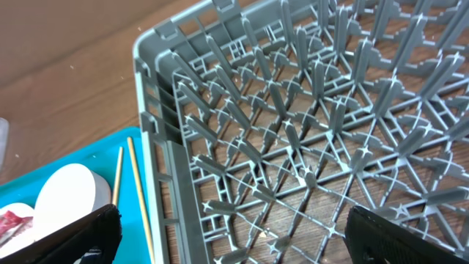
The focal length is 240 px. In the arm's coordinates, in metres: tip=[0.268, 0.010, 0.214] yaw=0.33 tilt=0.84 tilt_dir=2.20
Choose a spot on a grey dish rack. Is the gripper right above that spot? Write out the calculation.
Grey dish rack: pixel (277, 147)
Going straight down, the gripper lands at: (289, 220)
Error right in the image ≈ -0.008 m
Error up in the image ≈ 0.094 m
Image right, in the arm's axes = (cos(yaw), sin(yaw)) = (cos(0.33), sin(0.33)) = (0.946, 0.324)
Image up, in the arm's axes = (-sin(yaw), cos(yaw)) = (-0.324, 0.946)
Move = error right × image right + error up × image up = -0.008 × (0.946, 0.324) + 0.094 × (-0.324, 0.946) = (-0.038, 0.086) m
New position = tip + move = (0.268, 0.010) + (-0.038, 0.086) = (0.230, 0.096) m
Distance to move = √((-0.038)² + 0.086²) = 0.094 m
Lined up (within 0.02 m)? 0.094 ≥ 0.02, so no
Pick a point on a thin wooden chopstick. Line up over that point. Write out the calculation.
Thin wooden chopstick: pixel (141, 193)
Going straight down, the gripper lands at: (289, 220)
Error right in the image ≈ -0.225 m
Error up in the image ≈ 0.038 m
Image right, in the arm's axes = (cos(yaw), sin(yaw)) = (cos(0.33), sin(0.33)) = (0.946, 0.324)
Image up, in the arm's axes = (-sin(yaw), cos(yaw)) = (-0.324, 0.946)
Move = error right × image right + error up × image up = -0.225 × (0.946, 0.324) + 0.038 × (-0.324, 0.946) = (-0.225, -0.037) m
New position = tip + move = (0.268, 0.010) + (-0.225, -0.037) = (0.043, -0.027) m
Distance to move = √((-0.225)² + (-0.037)²) = 0.228 m
Lined up before the move (within 0.02 m)? 0.228 ≥ 0.02, so no
